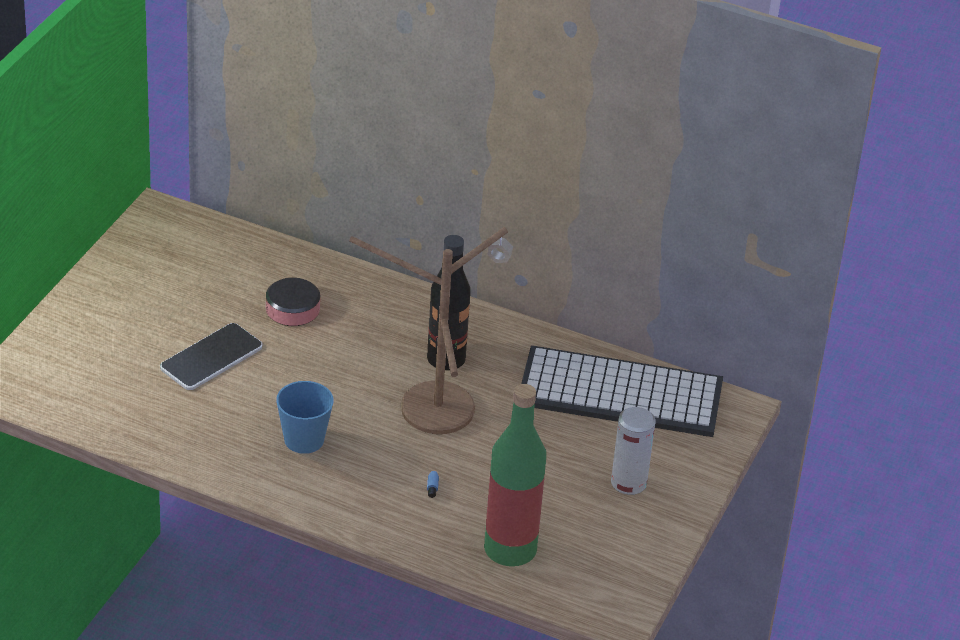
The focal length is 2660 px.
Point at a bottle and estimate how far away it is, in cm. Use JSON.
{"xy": [516, 486], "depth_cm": 367.6}
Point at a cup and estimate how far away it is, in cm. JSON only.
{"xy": [304, 415], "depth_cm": 396.0}
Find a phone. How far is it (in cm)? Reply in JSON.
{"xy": [211, 356], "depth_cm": 407.0}
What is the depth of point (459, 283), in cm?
399.3
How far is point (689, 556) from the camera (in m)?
3.814
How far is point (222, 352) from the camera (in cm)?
407.8
